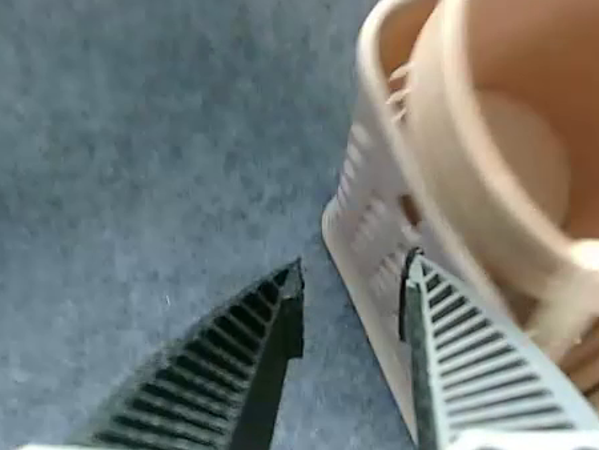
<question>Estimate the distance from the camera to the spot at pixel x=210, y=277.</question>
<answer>Estimated at 27.4 centimetres.</answer>
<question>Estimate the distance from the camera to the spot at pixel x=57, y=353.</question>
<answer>Estimated at 27.0 centimetres.</answer>
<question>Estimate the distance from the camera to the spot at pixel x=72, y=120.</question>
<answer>Estimated at 29.3 centimetres.</answer>
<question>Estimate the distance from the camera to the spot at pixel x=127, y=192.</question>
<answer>Estimated at 28.4 centimetres.</answer>
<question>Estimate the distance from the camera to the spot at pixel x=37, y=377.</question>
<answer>Estimated at 26.9 centimetres.</answer>
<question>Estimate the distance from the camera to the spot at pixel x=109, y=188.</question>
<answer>Estimated at 28.5 centimetres.</answer>
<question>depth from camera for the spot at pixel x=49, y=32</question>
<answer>Close to 30.5 centimetres.</answer>
